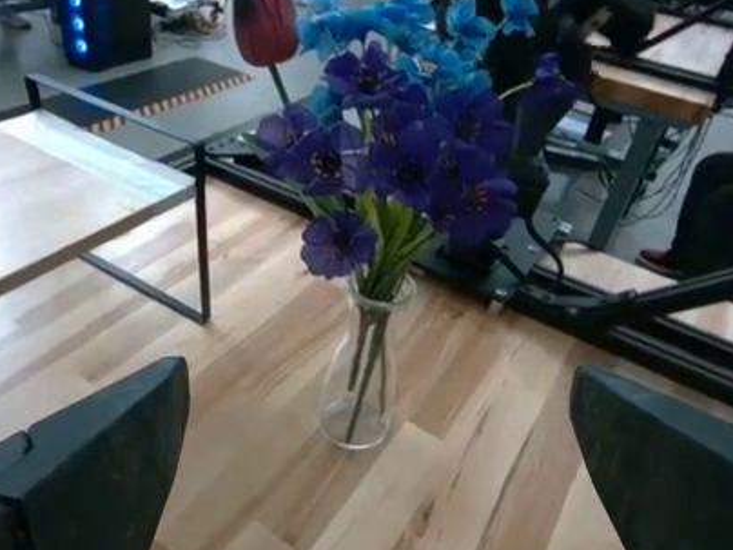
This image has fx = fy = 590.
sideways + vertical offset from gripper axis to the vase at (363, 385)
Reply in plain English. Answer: Go 11 millimetres right and 162 millimetres down.
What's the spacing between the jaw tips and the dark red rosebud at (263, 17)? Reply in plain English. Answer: Close to 262 millimetres.
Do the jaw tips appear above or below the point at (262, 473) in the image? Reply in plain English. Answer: In the image, the jaw tips are above the point at (262, 473).
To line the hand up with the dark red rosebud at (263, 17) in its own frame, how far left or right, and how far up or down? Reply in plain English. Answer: It's 48 millimetres left and 85 millimetres up.
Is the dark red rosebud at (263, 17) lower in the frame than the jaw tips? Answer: No.
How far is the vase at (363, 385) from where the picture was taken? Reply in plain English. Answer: Looks like 441 millimetres.
